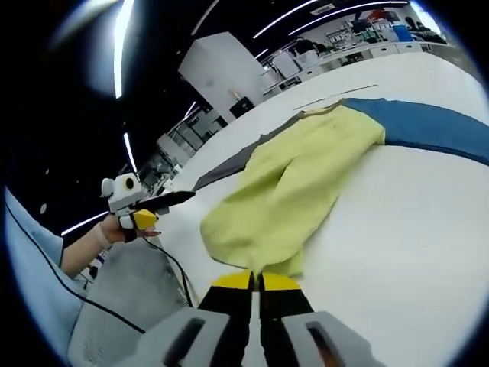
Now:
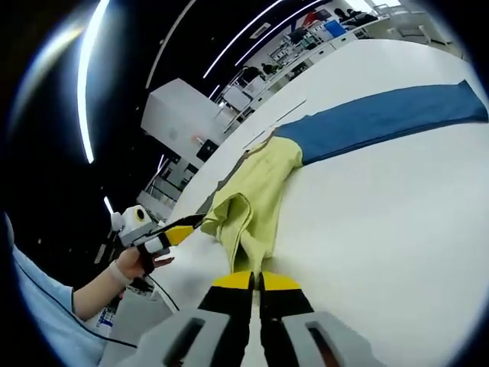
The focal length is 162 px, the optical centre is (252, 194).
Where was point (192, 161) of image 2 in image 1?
[224, 115]
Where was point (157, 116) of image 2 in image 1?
[198, 63]
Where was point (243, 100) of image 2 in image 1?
[291, 68]
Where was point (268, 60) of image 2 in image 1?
[323, 39]
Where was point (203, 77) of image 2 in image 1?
[254, 37]
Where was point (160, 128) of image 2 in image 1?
[198, 74]
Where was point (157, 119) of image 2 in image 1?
[197, 66]
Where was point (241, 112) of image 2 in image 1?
[285, 80]
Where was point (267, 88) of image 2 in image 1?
[319, 64]
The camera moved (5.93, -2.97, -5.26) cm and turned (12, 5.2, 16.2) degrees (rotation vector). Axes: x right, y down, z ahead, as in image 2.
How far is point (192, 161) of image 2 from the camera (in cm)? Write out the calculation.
Match in image 1: (224, 115)
Lens distortion: too large to triangulate
Depth ~ 315.6 cm
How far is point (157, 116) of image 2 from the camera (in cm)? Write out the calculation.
Match in image 1: (198, 63)
Lens distortion: too large to triangulate
Depth ~ 247.3 cm
